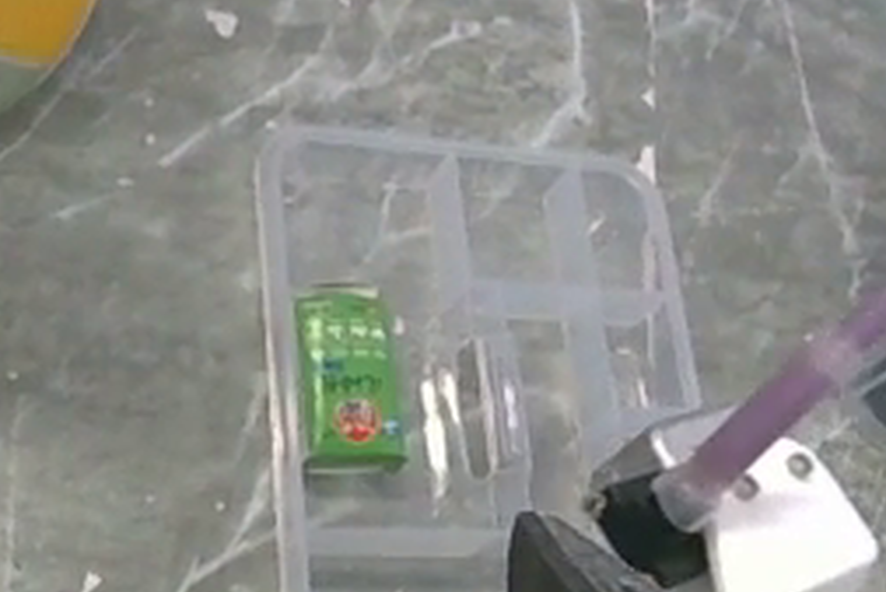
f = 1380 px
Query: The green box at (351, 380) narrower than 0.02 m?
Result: No.
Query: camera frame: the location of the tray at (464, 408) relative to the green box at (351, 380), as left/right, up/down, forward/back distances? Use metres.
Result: 0.042 m right, then 0.010 m down, then 0.034 m forward.
